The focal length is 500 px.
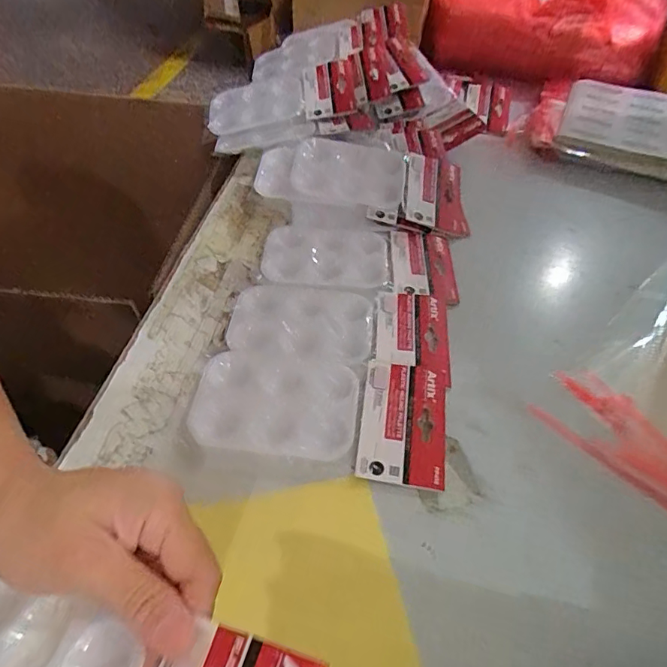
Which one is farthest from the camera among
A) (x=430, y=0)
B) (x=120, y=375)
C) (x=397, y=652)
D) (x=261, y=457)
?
(x=430, y=0)

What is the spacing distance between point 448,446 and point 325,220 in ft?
0.90

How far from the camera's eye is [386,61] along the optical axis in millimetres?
679

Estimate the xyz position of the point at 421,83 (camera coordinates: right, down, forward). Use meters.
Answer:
(0.113, -0.321, 0.639)

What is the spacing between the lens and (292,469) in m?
0.35

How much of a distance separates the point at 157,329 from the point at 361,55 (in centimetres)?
48.3

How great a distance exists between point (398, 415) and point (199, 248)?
0.28 m

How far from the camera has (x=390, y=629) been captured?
29.7 centimetres

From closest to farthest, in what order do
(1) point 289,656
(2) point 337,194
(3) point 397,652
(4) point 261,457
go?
(1) point 289,656
(3) point 397,652
(4) point 261,457
(2) point 337,194

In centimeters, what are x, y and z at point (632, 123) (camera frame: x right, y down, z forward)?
(37.4, -26.3, 62.4)

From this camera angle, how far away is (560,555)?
32.3cm

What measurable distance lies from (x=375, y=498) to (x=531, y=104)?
0.65m

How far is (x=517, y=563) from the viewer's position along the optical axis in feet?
1.05

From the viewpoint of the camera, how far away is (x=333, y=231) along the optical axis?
1.729 feet

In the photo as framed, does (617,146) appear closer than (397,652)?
No

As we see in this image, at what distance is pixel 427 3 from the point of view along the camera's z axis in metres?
0.95

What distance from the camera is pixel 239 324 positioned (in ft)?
1.44

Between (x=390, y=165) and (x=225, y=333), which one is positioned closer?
(x=225, y=333)

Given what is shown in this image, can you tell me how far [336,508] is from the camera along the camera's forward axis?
1.111 feet

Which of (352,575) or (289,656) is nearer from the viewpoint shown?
(289,656)

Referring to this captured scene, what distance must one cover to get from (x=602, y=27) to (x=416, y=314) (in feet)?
1.66

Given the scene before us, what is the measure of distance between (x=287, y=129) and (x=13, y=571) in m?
0.52

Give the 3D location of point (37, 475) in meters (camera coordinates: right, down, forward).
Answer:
(-0.131, 0.063, 0.221)
